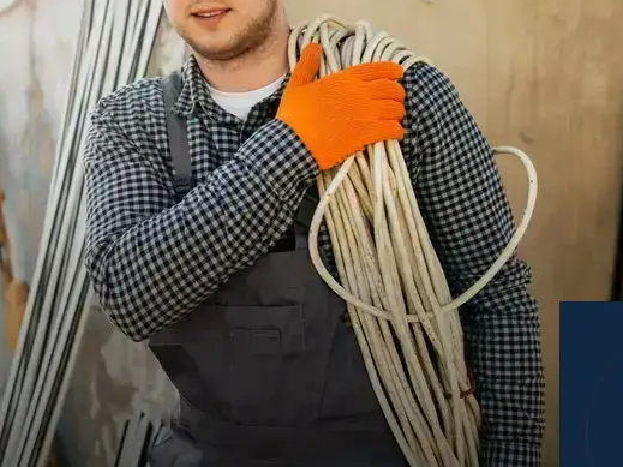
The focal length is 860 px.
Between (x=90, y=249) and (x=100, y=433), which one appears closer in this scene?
(x=90, y=249)

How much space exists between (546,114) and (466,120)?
2.11 ft

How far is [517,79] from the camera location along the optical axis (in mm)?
1766

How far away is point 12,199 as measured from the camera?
190 centimetres

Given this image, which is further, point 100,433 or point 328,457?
point 100,433

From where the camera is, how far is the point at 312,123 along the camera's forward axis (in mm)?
1106

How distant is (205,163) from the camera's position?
3.97ft

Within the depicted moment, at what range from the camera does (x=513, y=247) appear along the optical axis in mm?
1170

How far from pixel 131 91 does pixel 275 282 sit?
388mm

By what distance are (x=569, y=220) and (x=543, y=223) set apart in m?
0.06

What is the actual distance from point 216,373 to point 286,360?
99mm

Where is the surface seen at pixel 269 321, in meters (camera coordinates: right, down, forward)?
(-0.06, 0.12, 1.15)

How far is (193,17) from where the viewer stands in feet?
3.96

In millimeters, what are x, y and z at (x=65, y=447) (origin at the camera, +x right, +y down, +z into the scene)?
(-530, 460, 1829)

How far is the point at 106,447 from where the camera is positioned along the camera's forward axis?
5.91 feet

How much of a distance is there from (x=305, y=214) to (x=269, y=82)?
0.22 meters

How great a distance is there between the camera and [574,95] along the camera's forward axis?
181cm

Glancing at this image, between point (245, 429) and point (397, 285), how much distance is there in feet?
0.95

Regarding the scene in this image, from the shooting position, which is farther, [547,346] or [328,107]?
[547,346]

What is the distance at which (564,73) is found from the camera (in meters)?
1.79

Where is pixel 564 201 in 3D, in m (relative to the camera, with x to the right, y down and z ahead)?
(0.53, -0.07, 1.83)
